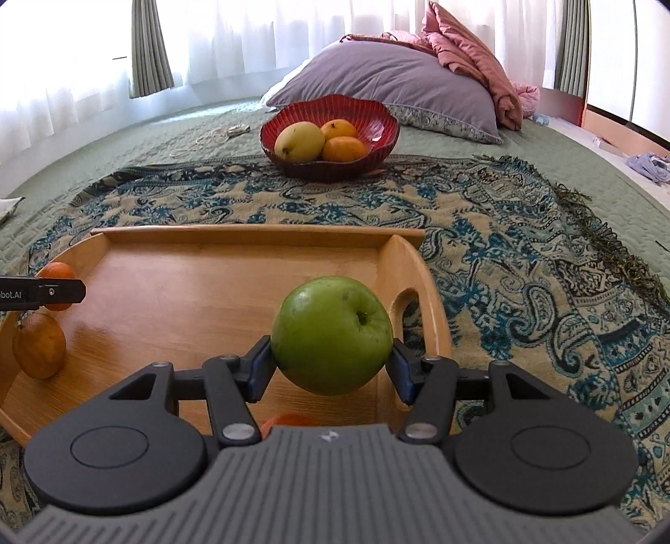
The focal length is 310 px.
the green apple at x=330, y=334 depth value: 10.8 cm
the tray at x=174, y=300 depth (from camera): 23.1 cm
camera-to-point x=374, y=17 distance: 109.8 cm
real distance the blue paisley cloth at x=523, y=234 to the yellow apple at x=300, y=139: 31.4 cm
camera depth of the blue paisley cloth at x=523, y=234: 29.5 cm
the yellow apple at x=300, y=139 rearward offset from point x=334, y=296: 29.8 cm
point x=225, y=379 depth (from camera): 8.0 cm
larger camera distance point x=430, y=198 or point x=227, y=62: point x=227, y=62
